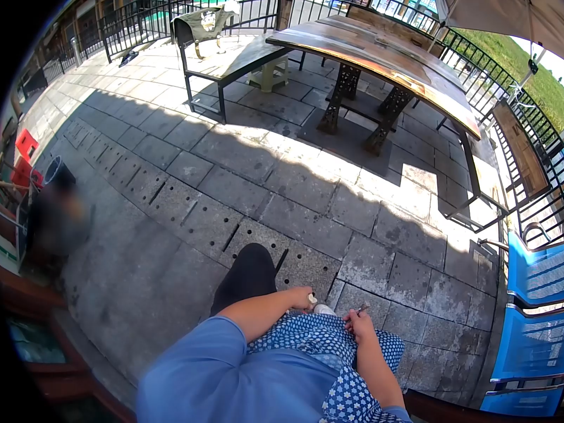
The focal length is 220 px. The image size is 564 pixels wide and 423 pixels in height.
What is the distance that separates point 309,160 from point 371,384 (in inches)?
54.04

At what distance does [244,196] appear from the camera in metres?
1.312

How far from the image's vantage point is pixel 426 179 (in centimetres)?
160.2

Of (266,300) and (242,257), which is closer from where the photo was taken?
(266,300)

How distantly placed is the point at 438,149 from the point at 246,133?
2025mm

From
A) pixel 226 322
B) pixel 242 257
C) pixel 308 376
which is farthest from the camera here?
pixel 242 257

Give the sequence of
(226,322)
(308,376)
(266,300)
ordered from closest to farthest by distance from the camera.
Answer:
(308,376)
(226,322)
(266,300)

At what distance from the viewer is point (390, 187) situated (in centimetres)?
147.2

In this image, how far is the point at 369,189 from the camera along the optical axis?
1.426 metres

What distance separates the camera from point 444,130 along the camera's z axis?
7.050 ft

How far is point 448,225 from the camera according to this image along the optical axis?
4.663 ft

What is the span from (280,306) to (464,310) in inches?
65.03

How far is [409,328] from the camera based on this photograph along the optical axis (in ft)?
3.404

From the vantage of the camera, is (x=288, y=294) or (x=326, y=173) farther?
(x=326, y=173)

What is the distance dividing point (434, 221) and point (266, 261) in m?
1.449

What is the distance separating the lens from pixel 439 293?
115.2 centimetres

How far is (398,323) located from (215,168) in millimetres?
1525

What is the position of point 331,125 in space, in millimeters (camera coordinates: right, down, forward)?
(357, -659, 1531)

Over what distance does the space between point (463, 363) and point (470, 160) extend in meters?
1.698

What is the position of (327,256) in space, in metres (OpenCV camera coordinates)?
(0.252, 0.250, 1.179)

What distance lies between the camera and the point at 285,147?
5.004 feet

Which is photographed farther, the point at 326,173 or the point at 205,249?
the point at 326,173

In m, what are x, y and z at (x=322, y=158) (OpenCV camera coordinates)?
(0.289, -0.385, 1.524)
